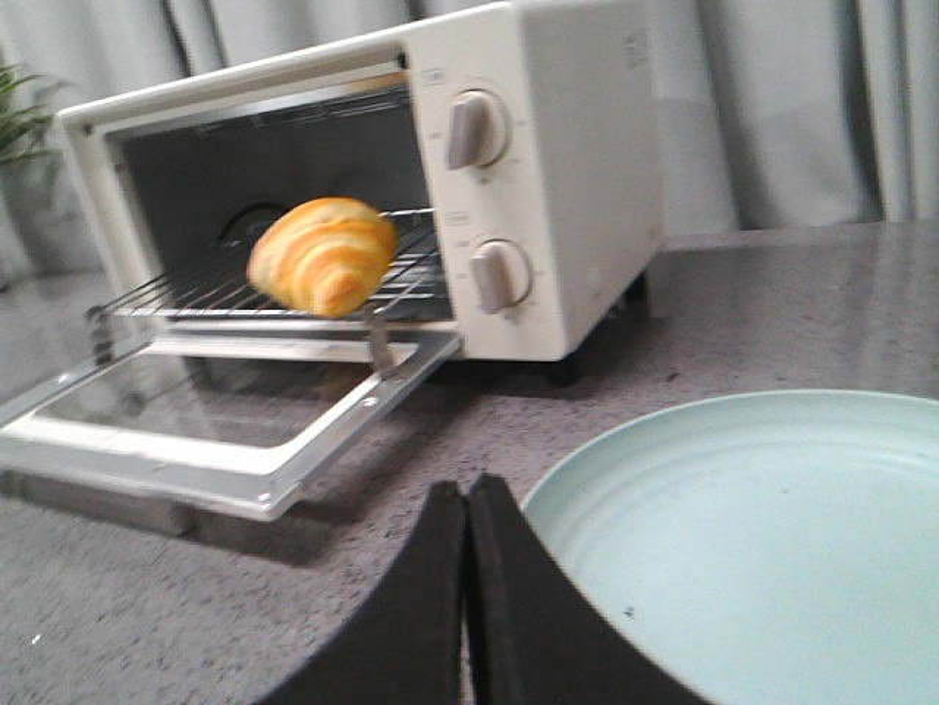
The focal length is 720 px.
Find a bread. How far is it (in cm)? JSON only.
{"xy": [320, 260], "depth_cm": 37.5}
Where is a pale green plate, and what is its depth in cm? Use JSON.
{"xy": [751, 535], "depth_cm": 25.7}
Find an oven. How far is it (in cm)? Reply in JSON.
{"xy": [493, 125], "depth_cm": 34.6}
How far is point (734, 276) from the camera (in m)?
0.536
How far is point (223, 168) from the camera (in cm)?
57.4
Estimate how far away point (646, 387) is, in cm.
39.6
